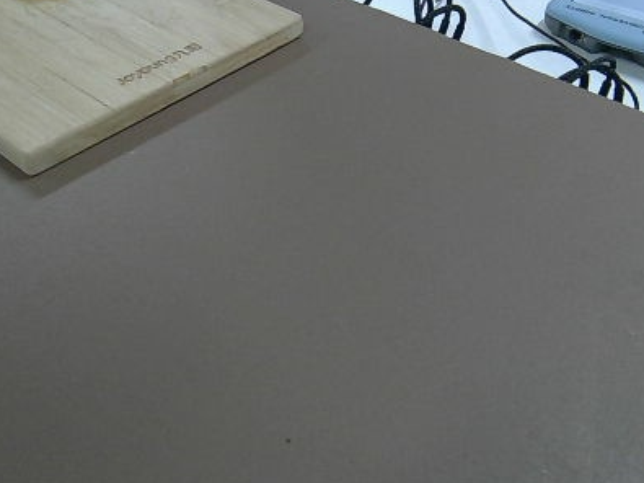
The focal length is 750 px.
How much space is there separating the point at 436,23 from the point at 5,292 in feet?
1.573

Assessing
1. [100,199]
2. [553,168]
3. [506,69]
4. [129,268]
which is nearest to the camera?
[129,268]

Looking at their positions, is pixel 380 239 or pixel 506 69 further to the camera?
pixel 506 69

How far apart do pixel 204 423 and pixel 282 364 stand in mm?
46

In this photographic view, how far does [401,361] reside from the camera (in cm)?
35.2

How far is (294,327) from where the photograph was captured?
0.364 m

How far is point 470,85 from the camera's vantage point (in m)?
0.527

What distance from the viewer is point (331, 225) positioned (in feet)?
1.371

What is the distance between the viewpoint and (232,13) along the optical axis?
1.846ft

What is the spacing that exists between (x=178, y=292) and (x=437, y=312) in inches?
5.12

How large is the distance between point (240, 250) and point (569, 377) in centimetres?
17.6

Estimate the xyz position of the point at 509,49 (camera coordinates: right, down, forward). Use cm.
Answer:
(18.7, -19.1, 75.6)

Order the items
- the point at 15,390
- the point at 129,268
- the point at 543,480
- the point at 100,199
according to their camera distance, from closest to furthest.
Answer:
the point at 543,480
the point at 15,390
the point at 129,268
the point at 100,199

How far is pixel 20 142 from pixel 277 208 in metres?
0.158

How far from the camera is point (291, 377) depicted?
343 mm

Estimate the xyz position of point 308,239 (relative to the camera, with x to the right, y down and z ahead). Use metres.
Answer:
(-0.007, -0.001, 0.411)

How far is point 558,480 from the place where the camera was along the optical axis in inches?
12.22

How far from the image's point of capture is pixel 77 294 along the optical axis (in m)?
0.376

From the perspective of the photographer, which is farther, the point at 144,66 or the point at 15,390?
the point at 144,66

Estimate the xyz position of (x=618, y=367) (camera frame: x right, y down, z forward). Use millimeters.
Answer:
(138, 59, 353)

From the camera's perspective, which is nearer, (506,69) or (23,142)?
(23,142)

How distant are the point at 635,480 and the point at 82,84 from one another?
0.389 m

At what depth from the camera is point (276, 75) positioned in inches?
20.91
